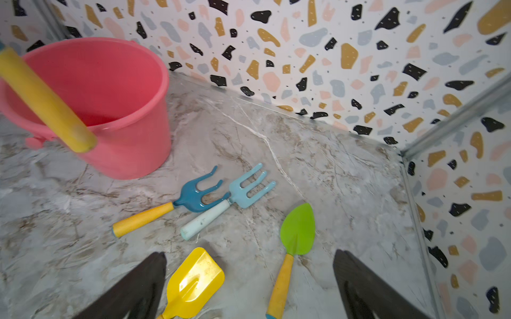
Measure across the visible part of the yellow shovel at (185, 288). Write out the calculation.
Actual size ~ 7.0 cm
Endpoints: (171, 276), (205, 304)
Size in pixels = sqrt((205 - 171)**2 + (304 - 276)**2) = 44 px
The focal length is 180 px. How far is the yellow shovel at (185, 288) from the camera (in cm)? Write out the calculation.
Depth = focal length * actual size / size in pixels = 180 * 7.0 / 44 = 28.6 cm
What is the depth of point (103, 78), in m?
0.354
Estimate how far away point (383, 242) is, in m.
0.409
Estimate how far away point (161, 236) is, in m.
0.339
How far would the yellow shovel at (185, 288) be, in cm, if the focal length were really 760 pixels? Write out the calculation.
Depth = focal length * actual size / size in pixels = 760 * 7.0 / 44 = 120.9 cm
